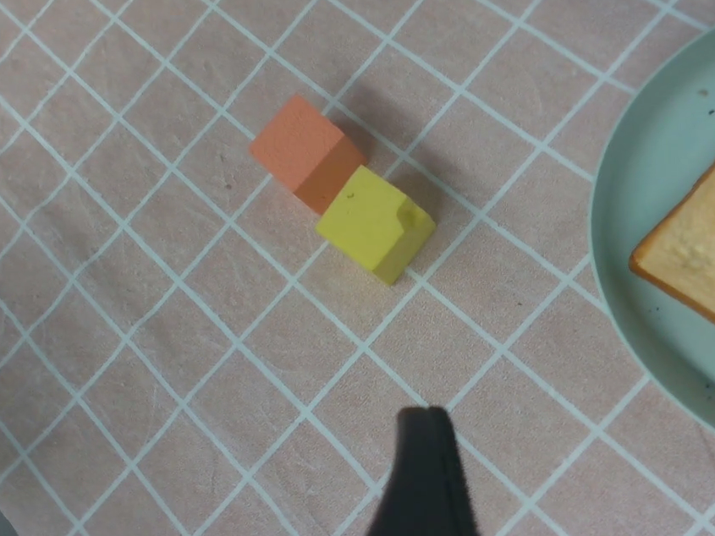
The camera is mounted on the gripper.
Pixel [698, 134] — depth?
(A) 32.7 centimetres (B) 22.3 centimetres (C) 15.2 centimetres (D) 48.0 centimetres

A

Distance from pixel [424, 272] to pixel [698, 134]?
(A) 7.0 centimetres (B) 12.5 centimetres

B

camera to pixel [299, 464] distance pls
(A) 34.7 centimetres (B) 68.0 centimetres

A

